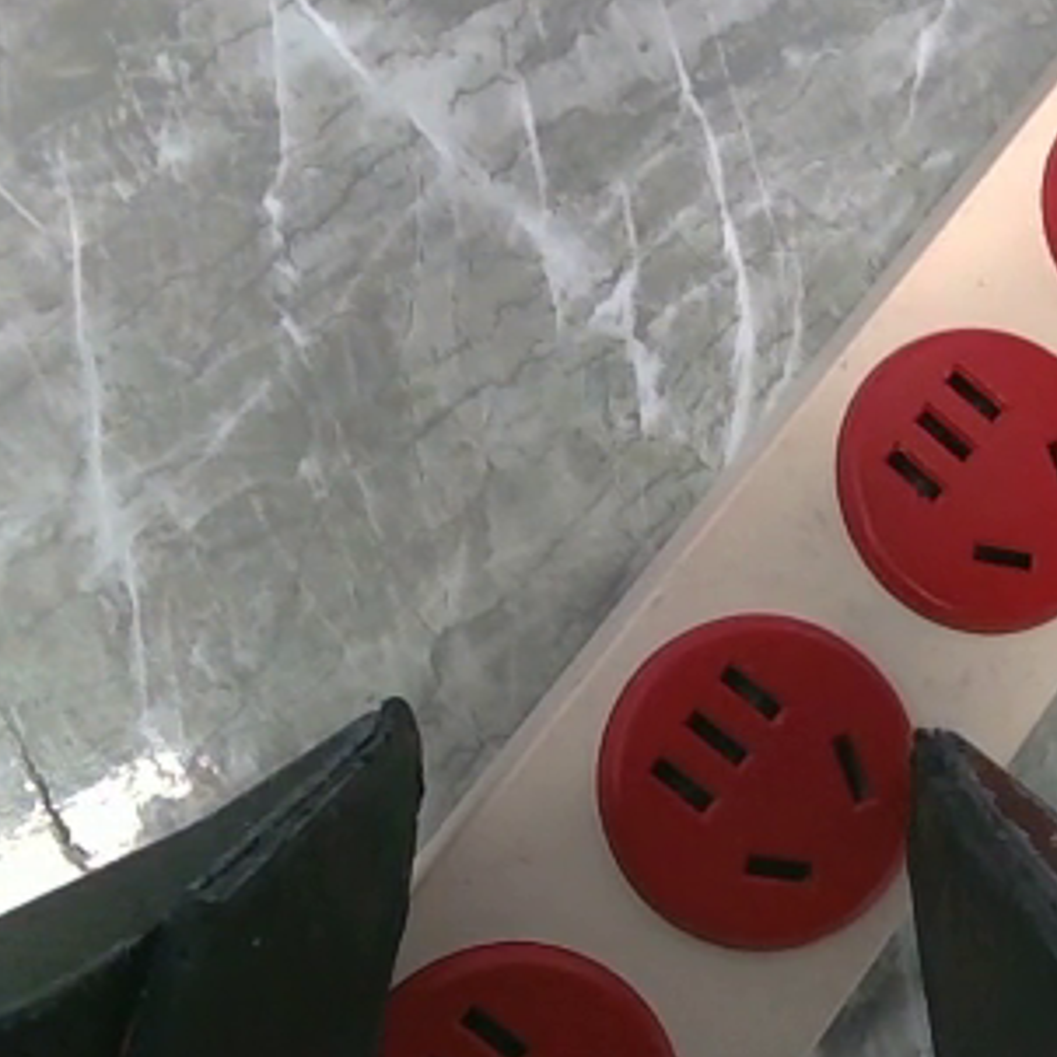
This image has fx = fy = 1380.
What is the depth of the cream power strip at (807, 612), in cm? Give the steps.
Physical size ≈ 4.6 cm
Edges: (684, 528), (1010, 751)
Apparent size = √((1010 − 684)² + (751 − 528)²) = 395 px
Depth = focal length × physical size ÷ apparent size = 1380 × 4.6 ÷ 395 = 16.1 cm
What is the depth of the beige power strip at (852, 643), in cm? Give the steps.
Physical size ≈ 4.6 cm
Edges: (684, 529), (1011, 751)
Apparent size = √((1011 − 684)² + (751 − 529)²) = 395 px
Depth = focal length × physical size ÷ apparent size = 1380 × 4.6 ÷ 395 = 16.1 cm
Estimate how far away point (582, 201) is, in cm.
18.7
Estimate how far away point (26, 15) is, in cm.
17.2
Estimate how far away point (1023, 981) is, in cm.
9.6
